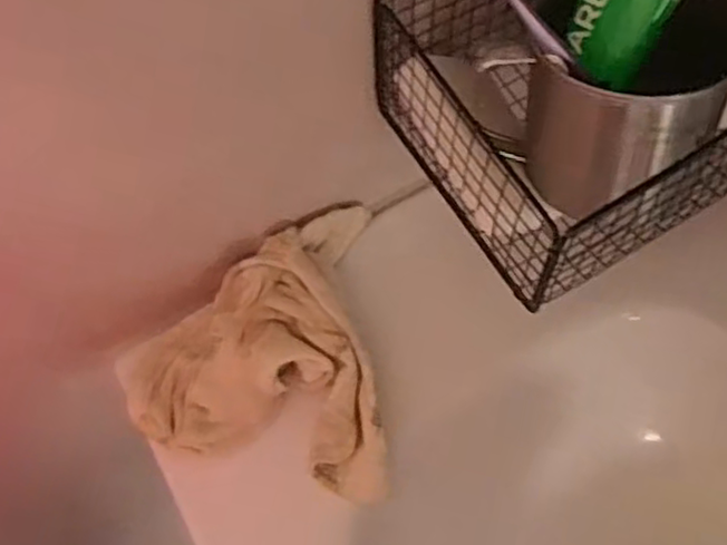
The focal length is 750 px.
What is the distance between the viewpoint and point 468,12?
0.402m

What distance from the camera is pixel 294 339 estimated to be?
445mm

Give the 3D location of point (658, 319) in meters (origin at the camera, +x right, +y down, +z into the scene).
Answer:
(0.202, 0.032, 0.511)

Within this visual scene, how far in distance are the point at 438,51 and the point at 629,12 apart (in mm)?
120

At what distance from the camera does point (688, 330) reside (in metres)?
0.507

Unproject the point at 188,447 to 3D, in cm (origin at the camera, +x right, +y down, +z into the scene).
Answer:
(-10.5, 10.5, 45.8)

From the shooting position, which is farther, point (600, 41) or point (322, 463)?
point (322, 463)

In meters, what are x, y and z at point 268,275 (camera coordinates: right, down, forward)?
(-0.059, 0.002, 0.469)

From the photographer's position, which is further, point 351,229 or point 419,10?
point 351,229

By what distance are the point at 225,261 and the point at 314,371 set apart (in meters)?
0.095

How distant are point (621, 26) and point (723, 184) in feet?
0.411

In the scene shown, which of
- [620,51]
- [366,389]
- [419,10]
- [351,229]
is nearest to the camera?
[620,51]

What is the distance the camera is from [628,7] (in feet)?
1.077

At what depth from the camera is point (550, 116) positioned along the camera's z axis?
13.85 inches

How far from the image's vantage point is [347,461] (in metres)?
0.455

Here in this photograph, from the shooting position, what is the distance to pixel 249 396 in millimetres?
442

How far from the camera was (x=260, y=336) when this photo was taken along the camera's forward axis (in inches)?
17.62

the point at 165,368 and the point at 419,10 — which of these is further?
the point at 165,368

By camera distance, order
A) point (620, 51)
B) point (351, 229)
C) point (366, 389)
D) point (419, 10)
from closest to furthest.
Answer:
1. point (620, 51)
2. point (419, 10)
3. point (366, 389)
4. point (351, 229)

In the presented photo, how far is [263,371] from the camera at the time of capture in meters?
0.433

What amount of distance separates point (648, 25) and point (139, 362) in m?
0.350

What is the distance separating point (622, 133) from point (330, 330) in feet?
0.657

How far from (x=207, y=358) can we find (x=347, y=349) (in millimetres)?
87
